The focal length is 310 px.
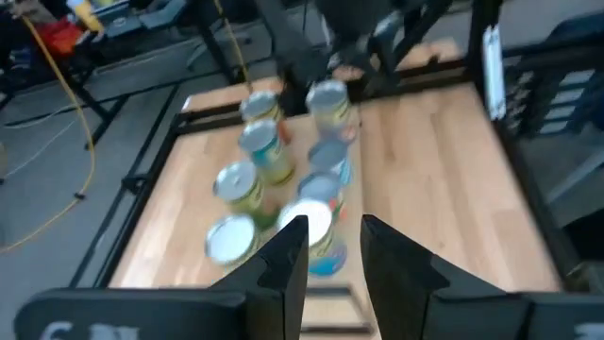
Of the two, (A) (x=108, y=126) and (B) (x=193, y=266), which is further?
(A) (x=108, y=126)

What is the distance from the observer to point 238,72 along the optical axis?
2.58 m

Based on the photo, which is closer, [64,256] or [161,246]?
[161,246]

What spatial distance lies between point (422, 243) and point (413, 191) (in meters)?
0.09

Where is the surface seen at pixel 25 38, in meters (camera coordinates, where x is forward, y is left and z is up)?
(1.895, 1.750, 0.844)

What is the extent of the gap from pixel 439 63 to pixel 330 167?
38.5 cm

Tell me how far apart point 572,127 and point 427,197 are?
45.1 centimetres

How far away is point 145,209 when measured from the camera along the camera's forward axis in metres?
0.67

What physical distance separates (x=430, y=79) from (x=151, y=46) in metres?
3.84

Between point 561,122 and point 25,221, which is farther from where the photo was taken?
point 25,221

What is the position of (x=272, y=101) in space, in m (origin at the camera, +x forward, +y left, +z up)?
(0.543, 0.058, 0.127)

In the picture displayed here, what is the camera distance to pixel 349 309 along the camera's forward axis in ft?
1.24

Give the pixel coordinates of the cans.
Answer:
[311, 222]

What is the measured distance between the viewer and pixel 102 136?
8.891 ft

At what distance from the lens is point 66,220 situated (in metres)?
2.10

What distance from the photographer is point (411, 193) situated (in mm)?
504

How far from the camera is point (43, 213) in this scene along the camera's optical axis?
2247 mm

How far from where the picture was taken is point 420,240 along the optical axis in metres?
0.45
